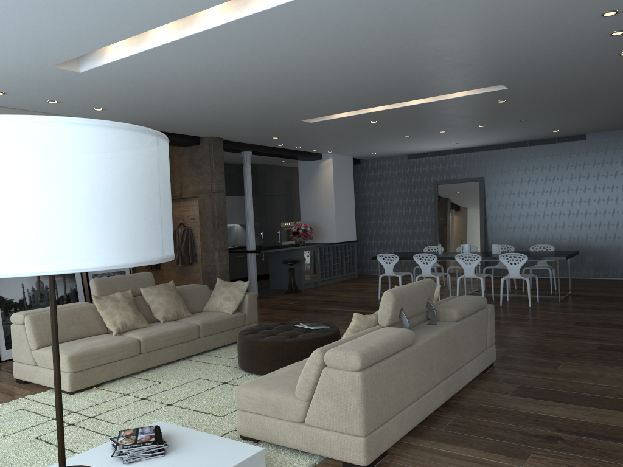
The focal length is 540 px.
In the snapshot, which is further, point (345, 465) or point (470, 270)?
point (470, 270)

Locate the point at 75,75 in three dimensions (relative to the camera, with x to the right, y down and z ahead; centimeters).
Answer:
(-232, -156, 530)

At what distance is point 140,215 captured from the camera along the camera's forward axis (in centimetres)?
141

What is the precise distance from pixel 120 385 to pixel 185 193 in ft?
17.2

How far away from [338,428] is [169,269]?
7.66 metres

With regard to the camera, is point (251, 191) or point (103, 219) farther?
point (251, 191)

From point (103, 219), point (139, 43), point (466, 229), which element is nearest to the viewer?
point (103, 219)

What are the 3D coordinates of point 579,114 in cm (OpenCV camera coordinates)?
(438, -194, 882)

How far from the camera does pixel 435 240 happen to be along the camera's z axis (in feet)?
42.3

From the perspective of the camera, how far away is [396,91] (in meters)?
6.61

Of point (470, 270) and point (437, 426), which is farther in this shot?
point (470, 270)

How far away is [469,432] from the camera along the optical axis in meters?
3.59

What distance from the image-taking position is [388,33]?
4.51 metres

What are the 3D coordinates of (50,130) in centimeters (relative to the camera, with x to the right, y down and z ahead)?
(-61, -24, 125)

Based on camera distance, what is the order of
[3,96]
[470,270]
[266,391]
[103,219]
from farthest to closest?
[470,270] > [3,96] > [266,391] > [103,219]

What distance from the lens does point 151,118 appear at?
7572 mm

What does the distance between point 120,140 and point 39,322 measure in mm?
4458

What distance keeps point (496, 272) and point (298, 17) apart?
9.58 m

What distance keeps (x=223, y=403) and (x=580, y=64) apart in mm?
4980

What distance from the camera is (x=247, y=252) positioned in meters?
10.5

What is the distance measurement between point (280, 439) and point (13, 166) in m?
2.65

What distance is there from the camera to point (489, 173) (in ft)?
40.2

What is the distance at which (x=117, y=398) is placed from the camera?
15.1ft
